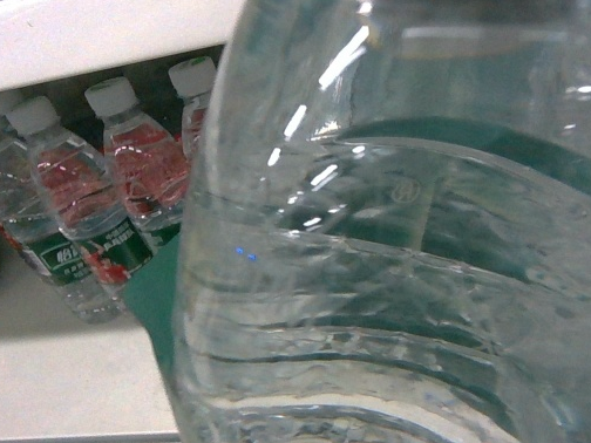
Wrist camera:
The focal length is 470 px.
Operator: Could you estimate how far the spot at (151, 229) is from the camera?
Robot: 38.8 cm
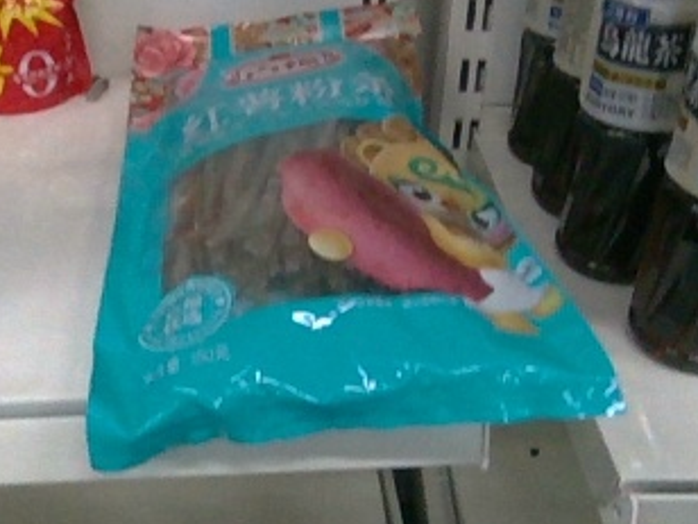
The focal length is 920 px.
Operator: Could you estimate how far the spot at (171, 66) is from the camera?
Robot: 61.7 cm
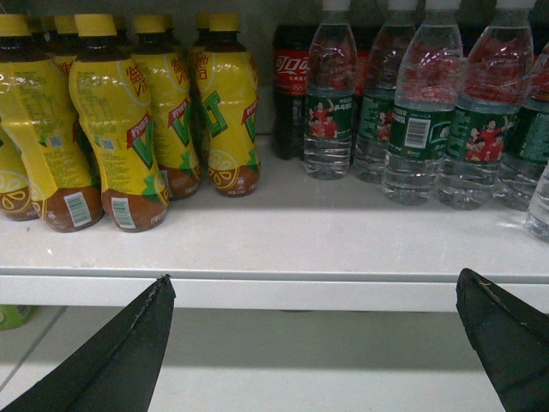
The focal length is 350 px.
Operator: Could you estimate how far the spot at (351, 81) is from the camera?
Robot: 42.2 cm
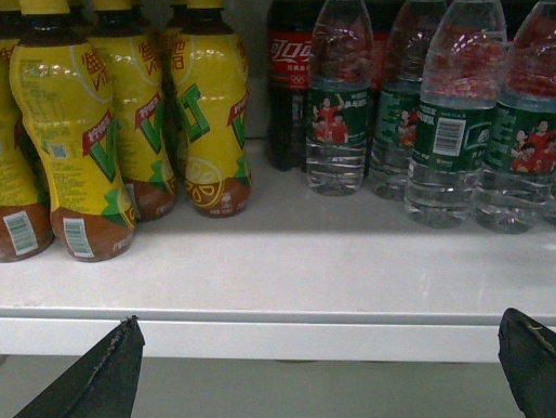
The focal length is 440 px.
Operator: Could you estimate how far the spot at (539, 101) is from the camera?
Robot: 35.3 cm
